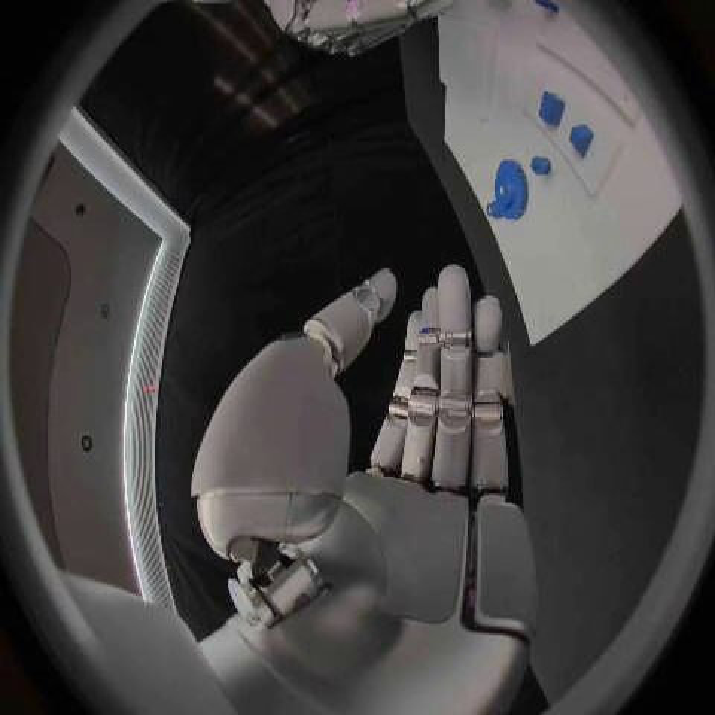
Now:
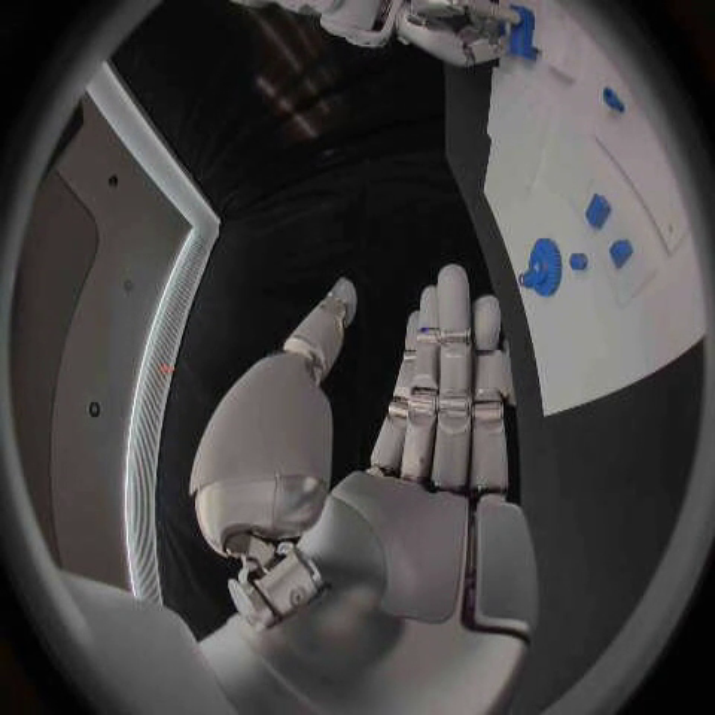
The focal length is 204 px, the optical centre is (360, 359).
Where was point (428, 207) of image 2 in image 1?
[395, 175]
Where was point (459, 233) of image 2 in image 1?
[429, 195]
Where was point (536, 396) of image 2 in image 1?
[521, 327]
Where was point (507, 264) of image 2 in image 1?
[474, 203]
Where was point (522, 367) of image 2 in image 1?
[503, 304]
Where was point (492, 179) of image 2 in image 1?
[450, 124]
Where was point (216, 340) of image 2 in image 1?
[198, 347]
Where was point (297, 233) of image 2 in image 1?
[266, 224]
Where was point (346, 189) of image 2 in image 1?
[312, 172]
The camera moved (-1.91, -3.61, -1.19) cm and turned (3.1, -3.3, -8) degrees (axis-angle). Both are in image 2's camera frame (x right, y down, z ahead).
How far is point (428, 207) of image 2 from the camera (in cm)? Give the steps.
Match in image 1: (395, 175)
Lens distortion: too large to triangulate
Depth by eye: about 83.6 cm
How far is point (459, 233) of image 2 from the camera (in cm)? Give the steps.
Match in image 1: (429, 195)
Lens distortion: too large to triangulate
Depth by eye: about 75.5 cm
